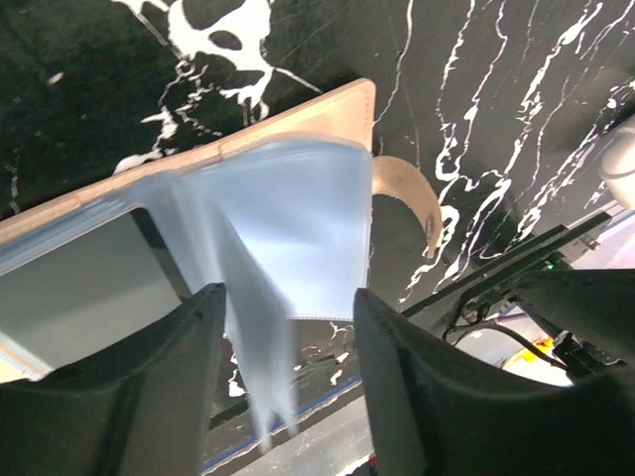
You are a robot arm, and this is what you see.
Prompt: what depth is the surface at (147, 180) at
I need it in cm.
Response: Around 12.2 centimeters

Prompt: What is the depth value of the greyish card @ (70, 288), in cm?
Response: Around 12.8 centimeters

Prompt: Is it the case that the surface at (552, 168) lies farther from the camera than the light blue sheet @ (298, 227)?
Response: Yes

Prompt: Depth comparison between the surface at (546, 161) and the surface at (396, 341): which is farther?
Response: The surface at (546, 161)

